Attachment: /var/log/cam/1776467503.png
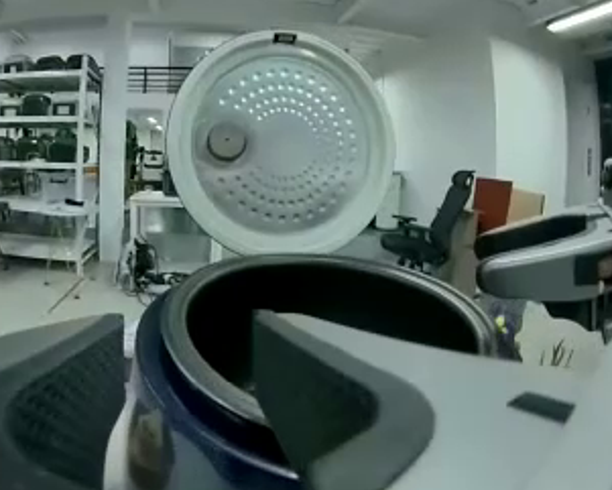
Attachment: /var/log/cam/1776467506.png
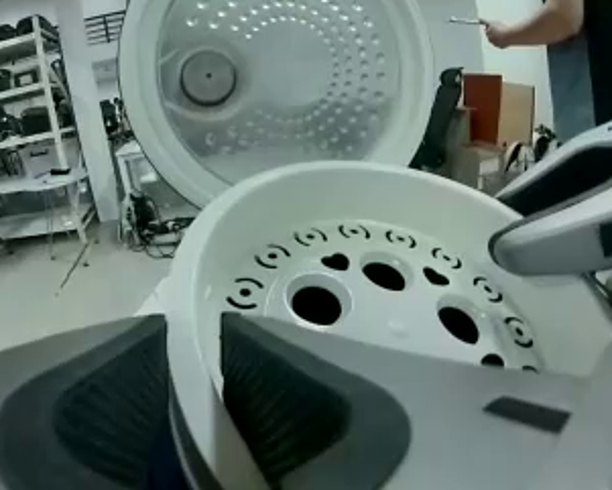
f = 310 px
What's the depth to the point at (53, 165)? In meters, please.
1.81 m.
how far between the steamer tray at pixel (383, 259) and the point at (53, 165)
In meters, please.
2.64 m.
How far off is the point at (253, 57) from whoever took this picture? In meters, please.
0.21 m.
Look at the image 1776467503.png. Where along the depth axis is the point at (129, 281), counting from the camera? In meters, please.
2.10 m.
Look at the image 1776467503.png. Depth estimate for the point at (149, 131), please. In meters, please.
6.44 m.
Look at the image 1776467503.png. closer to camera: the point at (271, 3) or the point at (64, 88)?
The point at (64, 88).
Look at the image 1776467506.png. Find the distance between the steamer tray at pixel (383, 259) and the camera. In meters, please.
0.19 m.
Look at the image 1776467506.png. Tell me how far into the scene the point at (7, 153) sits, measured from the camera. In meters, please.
1.86 m.
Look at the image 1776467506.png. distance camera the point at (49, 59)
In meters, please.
1.65 m.
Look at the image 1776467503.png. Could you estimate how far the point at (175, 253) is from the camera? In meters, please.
2.99 m.
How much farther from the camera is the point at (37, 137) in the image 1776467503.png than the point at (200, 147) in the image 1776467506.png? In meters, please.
1.74 m.
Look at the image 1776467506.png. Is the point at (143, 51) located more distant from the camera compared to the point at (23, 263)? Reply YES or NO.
NO.
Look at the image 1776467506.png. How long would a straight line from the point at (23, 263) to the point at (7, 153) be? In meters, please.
1.19 m.
